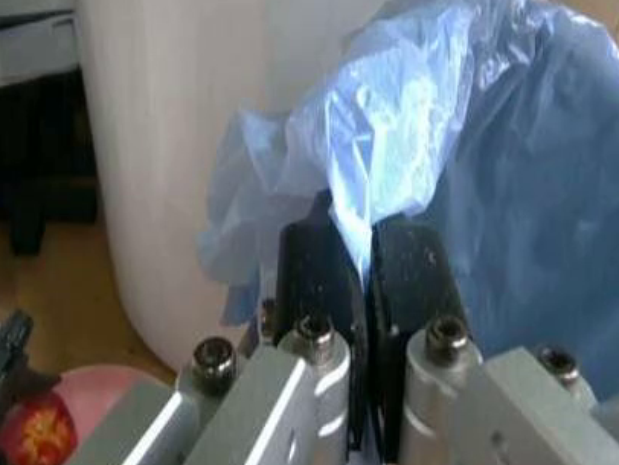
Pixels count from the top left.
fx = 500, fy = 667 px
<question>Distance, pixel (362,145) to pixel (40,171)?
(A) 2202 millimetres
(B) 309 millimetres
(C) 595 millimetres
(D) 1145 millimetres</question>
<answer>(C)</answer>
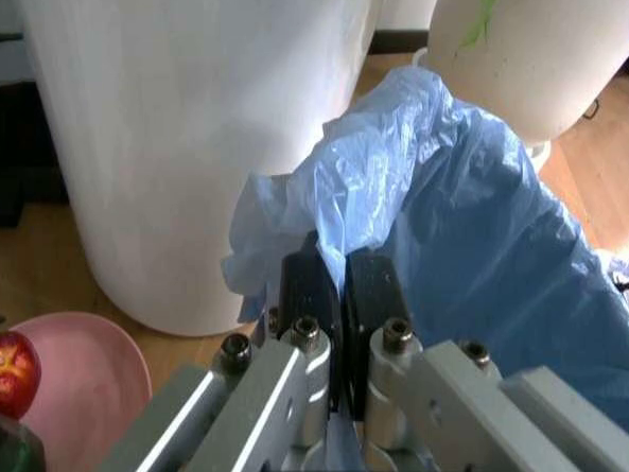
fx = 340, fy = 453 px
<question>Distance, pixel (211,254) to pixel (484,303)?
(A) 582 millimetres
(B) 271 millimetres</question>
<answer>(B)</answer>
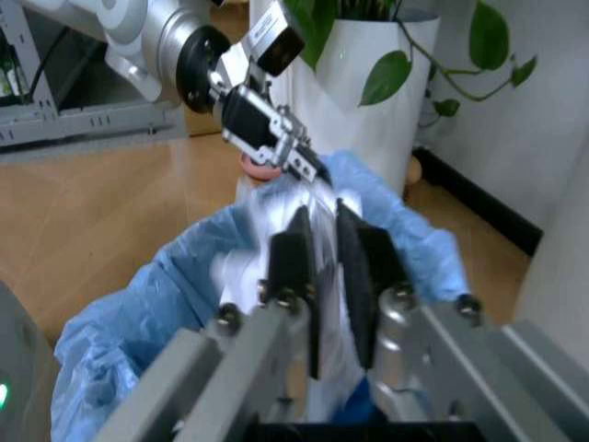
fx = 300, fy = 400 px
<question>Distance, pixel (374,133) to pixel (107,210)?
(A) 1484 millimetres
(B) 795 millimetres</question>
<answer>(B)</answer>
